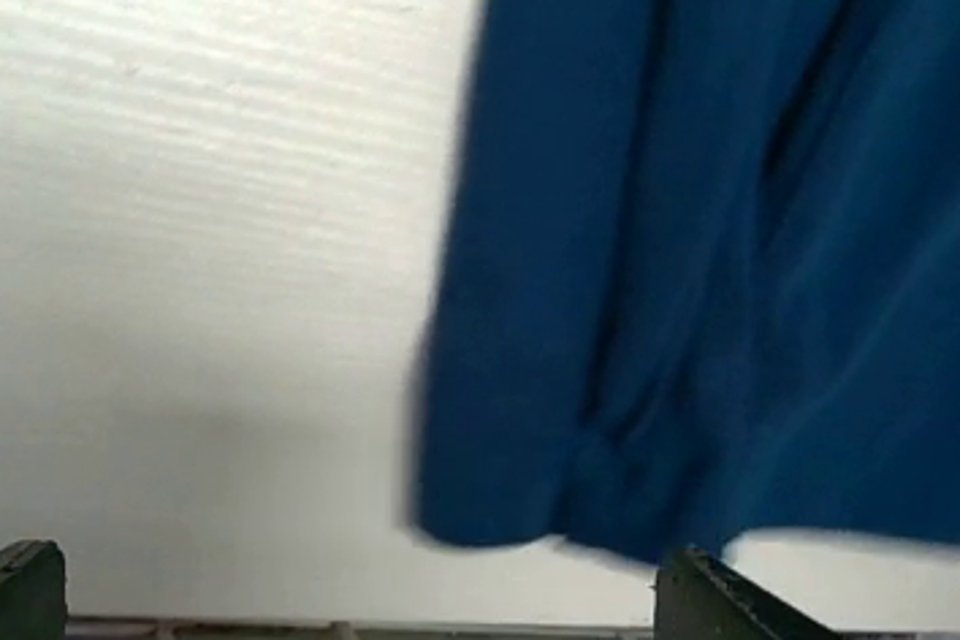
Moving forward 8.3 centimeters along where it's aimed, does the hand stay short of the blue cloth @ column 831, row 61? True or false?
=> True.
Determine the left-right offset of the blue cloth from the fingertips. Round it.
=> Right by 11 centimeters.
